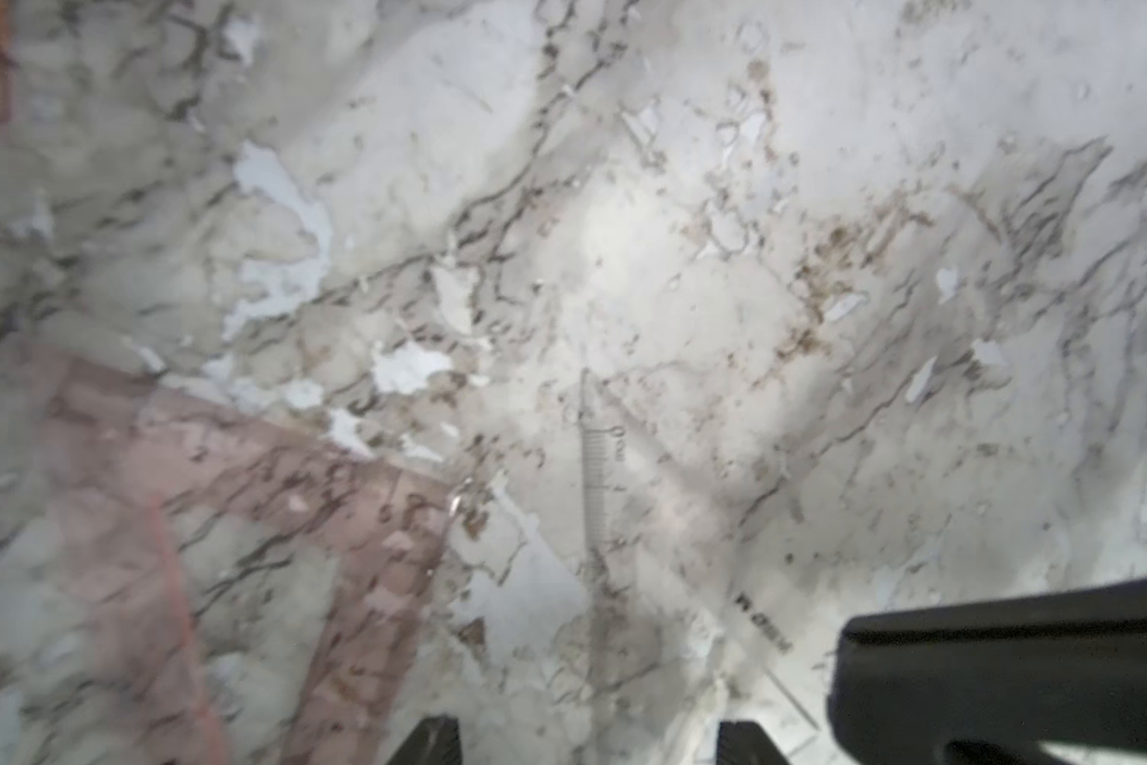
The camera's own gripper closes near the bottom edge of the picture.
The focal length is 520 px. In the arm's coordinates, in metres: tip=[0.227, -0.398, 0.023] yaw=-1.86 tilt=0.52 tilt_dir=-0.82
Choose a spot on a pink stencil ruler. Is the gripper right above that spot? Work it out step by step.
Pink stencil ruler: pixel (152, 453)
Spot straight below the gripper: (570, 712)
Gap right in the image ≈ -0.070 m
Gap up in the image ≈ 0.050 m
Image right, in the arm's axes = (cos(yaw), sin(yaw)) = (cos(-1.86), sin(-1.86)) = (-0.285, -0.958)
Image up, in the arm's axes = (-sin(yaw), cos(yaw)) = (0.958, -0.285)
Move = gap right · image right + gap up · image up = -0.070 · (-0.285, -0.958) + 0.050 · (0.958, -0.285) = (0.068, 0.053) m
Target = tip + move = (0.227, -0.398) + (0.068, 0.053) = (0.295, -0.345) m
Distance to move = √(0.068² + 0.053²) = 0.086 m
Lined up (within 0.02 m)? 0.086 ≥ 0.02, so no
